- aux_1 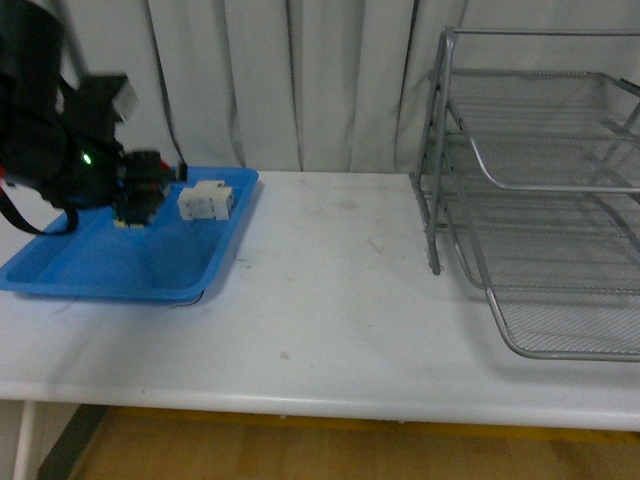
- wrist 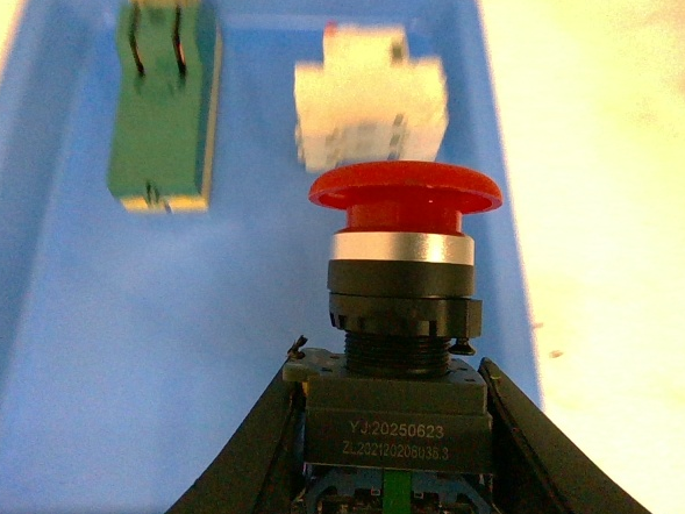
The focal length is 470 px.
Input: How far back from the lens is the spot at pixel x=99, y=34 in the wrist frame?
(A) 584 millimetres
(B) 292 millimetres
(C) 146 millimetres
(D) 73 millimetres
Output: B
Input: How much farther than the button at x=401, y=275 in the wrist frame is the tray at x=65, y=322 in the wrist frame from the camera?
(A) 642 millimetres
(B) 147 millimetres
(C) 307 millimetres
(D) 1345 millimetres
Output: B
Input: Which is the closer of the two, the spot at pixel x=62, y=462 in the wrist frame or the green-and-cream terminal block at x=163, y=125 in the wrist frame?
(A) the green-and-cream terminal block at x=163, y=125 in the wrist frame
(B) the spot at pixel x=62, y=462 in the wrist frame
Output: B
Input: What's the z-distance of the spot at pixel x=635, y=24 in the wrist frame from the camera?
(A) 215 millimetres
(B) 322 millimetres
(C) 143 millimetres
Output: B
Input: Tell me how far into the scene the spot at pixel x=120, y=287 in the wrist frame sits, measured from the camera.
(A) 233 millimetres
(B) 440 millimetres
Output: A
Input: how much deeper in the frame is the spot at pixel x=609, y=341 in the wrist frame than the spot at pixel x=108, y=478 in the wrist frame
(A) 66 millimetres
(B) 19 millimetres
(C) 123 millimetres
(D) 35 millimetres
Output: D
